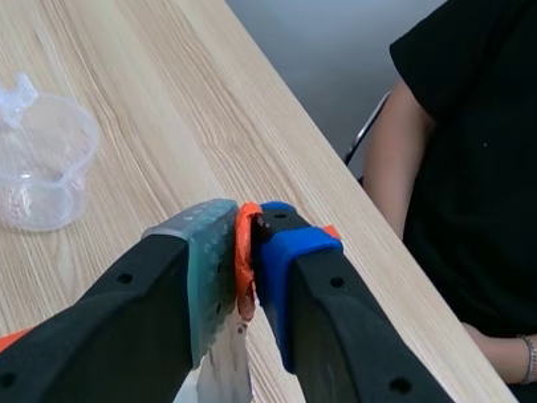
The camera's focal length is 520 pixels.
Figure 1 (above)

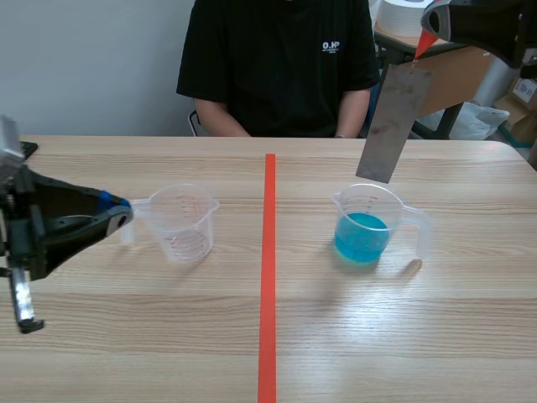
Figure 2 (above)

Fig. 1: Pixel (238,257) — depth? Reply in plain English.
It's roughly 12.4 cm from the lens.

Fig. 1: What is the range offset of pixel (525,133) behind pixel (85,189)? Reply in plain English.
by 14.1 cm

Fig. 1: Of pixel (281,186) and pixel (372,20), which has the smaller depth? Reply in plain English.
Pixel (281,186) is the nearer one.

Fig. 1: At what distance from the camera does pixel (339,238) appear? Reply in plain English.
Around 52.7 cm.

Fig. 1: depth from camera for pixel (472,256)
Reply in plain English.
Depth: 65.8 cm.

